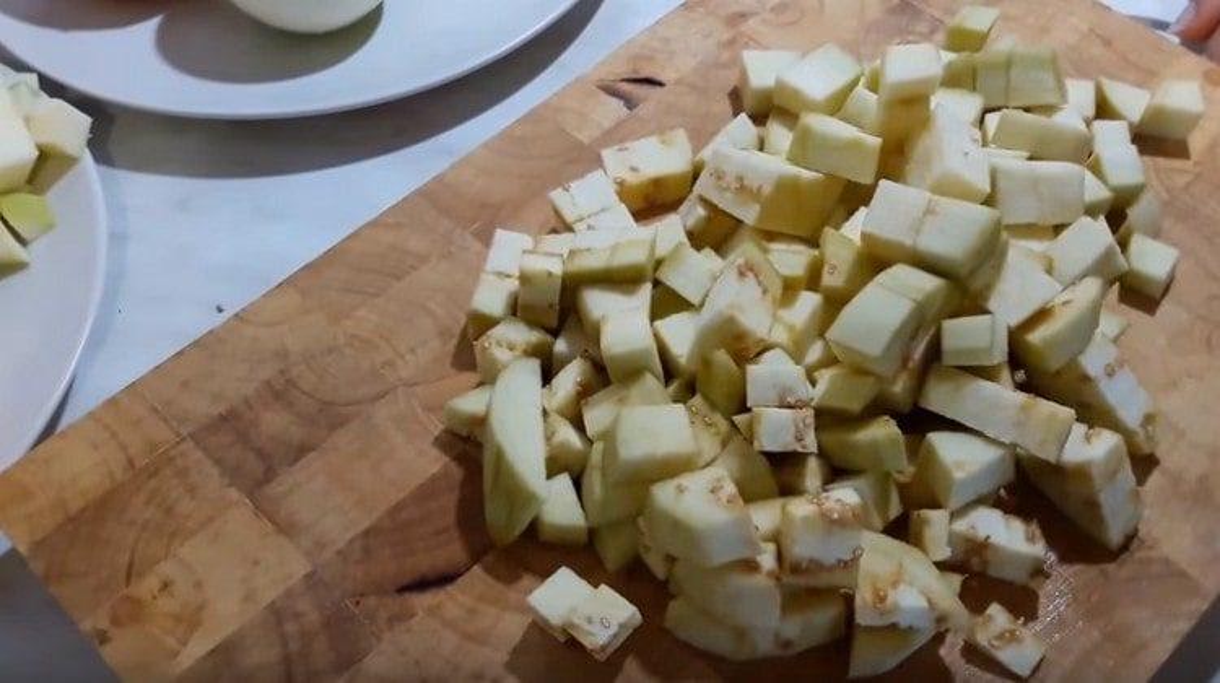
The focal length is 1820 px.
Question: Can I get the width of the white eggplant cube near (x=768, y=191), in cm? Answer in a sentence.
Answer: Edge to edge, the white eggplant cube near (x=768, y=191) spans 1.9 centimeters.

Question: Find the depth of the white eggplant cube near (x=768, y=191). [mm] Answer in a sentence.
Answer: From the lens, the white eggplant cube near (x=768, y=191) is about 499 millimeters away.

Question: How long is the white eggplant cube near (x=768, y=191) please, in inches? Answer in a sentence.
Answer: Judging from the image, the white eggplant cube near (x=768, y=191) is about 1.5 inches long.

